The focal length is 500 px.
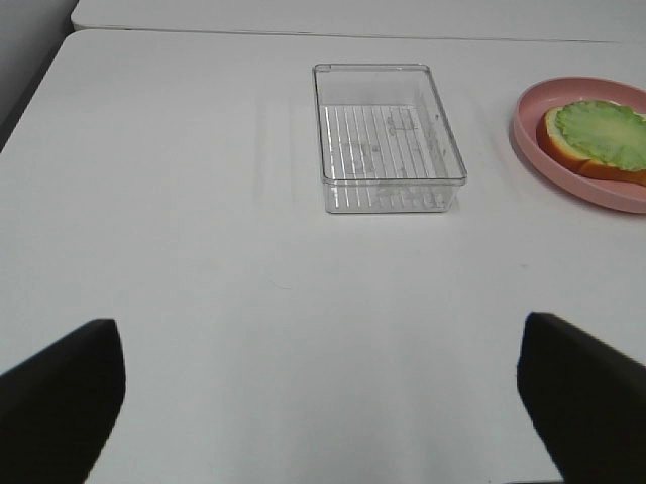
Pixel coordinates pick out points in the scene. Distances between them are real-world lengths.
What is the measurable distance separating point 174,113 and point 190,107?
0.065 feet

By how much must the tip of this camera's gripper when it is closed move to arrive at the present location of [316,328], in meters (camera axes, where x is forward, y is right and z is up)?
(0.271, -0.004, -0.053)

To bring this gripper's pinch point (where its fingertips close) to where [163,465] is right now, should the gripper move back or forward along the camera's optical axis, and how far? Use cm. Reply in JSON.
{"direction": "forward", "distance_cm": 20.0}

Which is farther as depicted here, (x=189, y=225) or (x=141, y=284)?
(x=189, y=225)

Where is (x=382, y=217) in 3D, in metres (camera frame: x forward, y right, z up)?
(0.473, 0.058, 0.003)

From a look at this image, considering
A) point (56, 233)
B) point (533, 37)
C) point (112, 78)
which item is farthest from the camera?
point (533, 37)

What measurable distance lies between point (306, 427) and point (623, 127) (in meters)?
0.444

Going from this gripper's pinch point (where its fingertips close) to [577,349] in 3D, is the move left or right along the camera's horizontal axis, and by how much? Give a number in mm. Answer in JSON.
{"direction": "right", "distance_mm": 50}

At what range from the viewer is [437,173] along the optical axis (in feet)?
1.661

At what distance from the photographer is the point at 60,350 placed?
0.098m

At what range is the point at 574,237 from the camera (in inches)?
18.42

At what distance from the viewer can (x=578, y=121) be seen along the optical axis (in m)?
0.532

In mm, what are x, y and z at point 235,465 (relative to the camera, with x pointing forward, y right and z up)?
(323, -55, -158)

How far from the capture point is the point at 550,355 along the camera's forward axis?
107 millimetres

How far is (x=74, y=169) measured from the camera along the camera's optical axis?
19.37 inches

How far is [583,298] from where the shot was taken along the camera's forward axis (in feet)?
1.387

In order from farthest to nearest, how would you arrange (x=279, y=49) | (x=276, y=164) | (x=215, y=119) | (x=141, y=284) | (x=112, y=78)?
1. (x=279, y=49)
2. (x=112, y=78)
3. (x=215, y=119)
4. (x=276, y=164)
5. (x=141, y=284)

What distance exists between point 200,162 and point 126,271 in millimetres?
142

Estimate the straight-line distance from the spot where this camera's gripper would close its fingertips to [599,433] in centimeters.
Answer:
5.9

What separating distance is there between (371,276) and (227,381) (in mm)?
146

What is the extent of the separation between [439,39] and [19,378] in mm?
703

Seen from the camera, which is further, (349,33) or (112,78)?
(349,33)

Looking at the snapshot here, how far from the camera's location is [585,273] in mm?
441

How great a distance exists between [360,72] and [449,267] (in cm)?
25.2

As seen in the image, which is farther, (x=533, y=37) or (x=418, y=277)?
(x=533, y=37)

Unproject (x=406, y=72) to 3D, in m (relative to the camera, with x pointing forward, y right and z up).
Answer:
(0.563, 0.096, 0.167)

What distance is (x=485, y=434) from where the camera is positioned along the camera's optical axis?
13.55 inches
